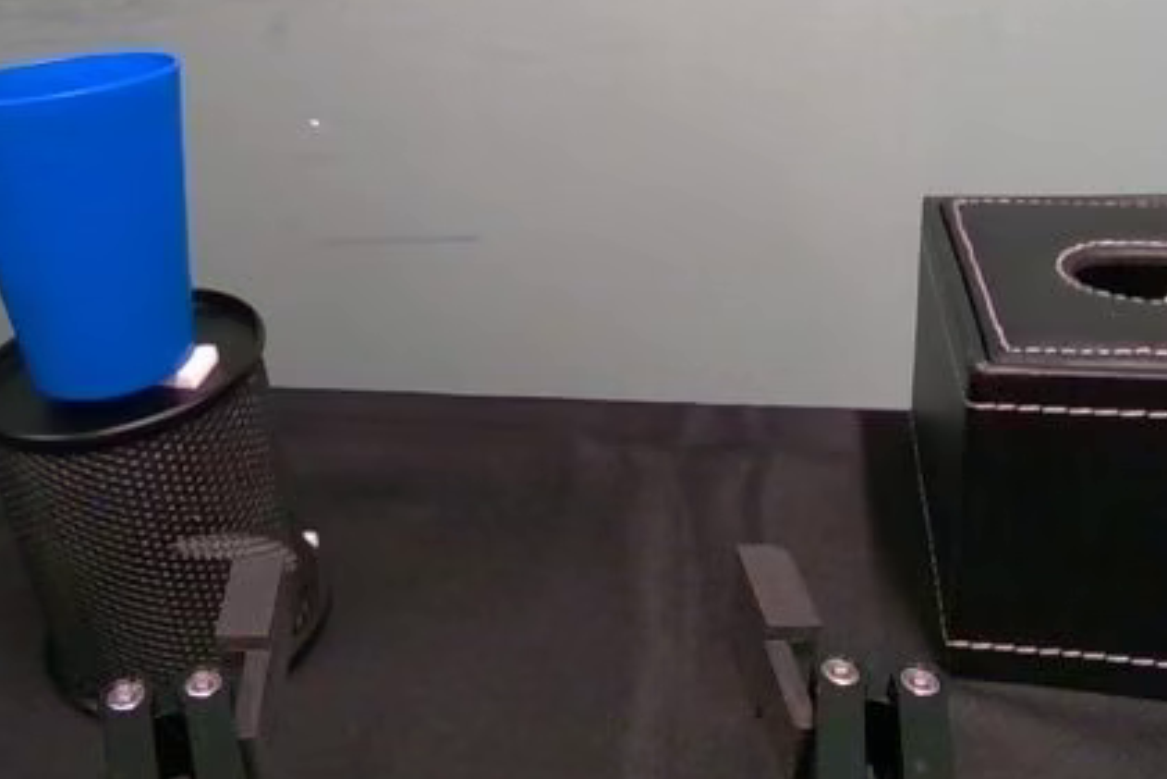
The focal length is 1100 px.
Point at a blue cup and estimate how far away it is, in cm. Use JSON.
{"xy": [62, 148], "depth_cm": 24.8}
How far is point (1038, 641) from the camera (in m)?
0.28
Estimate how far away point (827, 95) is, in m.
0.68
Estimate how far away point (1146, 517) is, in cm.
26.0
